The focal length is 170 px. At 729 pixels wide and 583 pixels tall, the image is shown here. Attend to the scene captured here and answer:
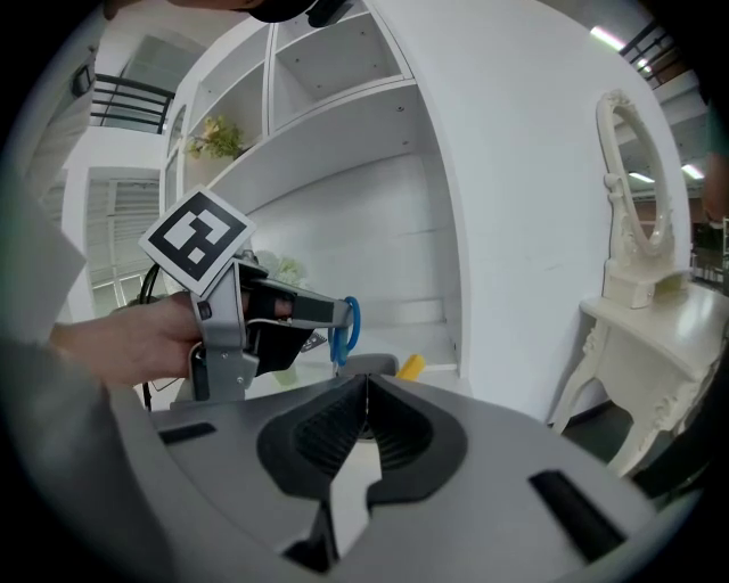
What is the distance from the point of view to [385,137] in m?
0.32

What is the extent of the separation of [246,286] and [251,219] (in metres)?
0.68

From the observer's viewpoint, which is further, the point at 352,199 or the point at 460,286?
the point at 352,199

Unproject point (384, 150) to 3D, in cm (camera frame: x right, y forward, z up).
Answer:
(4.5, 38.2, 37.2)

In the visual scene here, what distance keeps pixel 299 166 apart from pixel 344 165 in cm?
13.0

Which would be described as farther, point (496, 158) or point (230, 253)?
point (496, 158)

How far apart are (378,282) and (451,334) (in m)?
0.26

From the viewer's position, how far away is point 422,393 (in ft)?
0.26

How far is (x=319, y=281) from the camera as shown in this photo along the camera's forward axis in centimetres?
57.9

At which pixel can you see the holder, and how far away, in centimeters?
(365, 366), 25.6 centimeters

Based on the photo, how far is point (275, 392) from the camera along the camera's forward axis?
0.32 meters

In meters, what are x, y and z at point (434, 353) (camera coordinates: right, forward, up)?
(0.143, 0.341, -0.134)

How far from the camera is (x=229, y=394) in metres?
0.10

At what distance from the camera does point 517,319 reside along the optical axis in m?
0.43

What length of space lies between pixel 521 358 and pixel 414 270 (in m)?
0.49

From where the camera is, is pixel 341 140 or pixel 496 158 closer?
pixel 341 140

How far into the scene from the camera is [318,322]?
0.15 metres

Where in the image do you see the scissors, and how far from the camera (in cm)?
[345, 325], 17.4 cm

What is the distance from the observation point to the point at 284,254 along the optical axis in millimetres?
595
